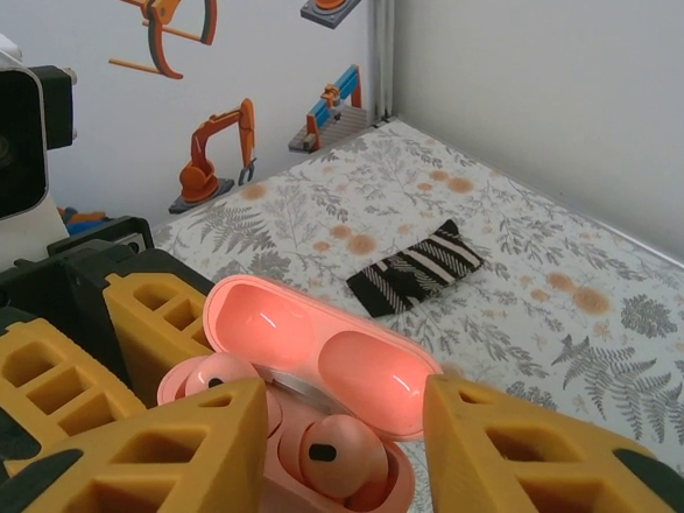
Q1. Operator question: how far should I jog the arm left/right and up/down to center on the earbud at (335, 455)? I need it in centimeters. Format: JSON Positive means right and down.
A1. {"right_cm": -0.2, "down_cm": 0.6}

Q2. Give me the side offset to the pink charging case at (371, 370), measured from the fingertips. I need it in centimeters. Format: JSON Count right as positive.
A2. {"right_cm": 0.6}

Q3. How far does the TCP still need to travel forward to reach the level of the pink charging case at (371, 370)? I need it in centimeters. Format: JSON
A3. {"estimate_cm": 1.0}

